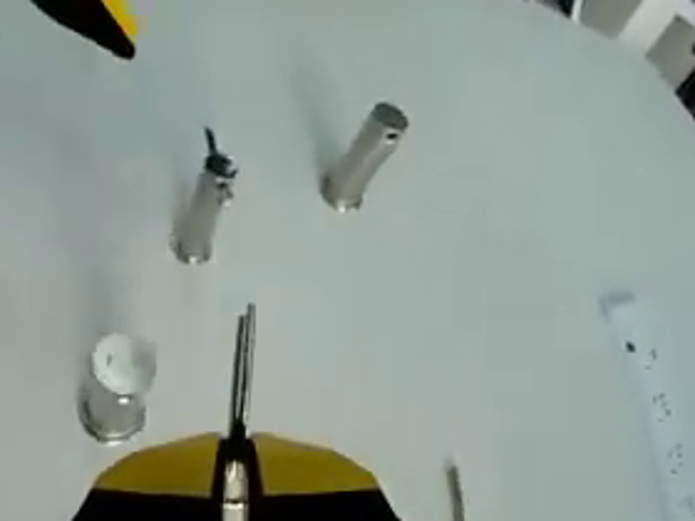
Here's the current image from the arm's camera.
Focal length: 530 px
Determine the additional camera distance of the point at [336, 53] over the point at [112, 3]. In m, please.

0.238 m

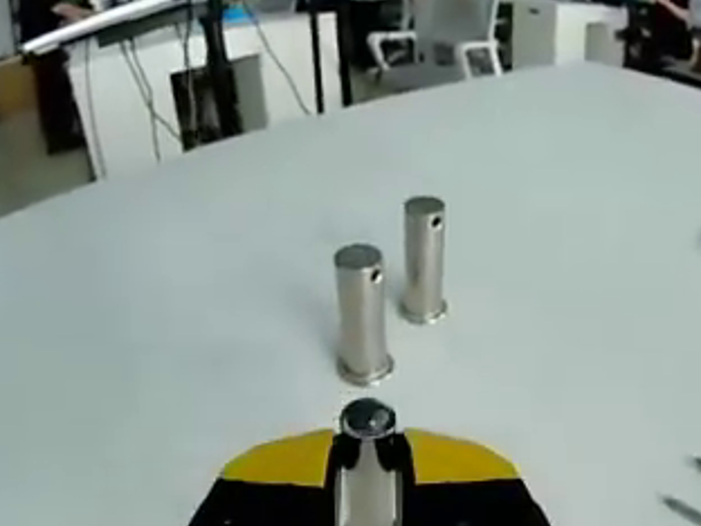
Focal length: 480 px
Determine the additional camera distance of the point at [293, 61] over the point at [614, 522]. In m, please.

1.831 m

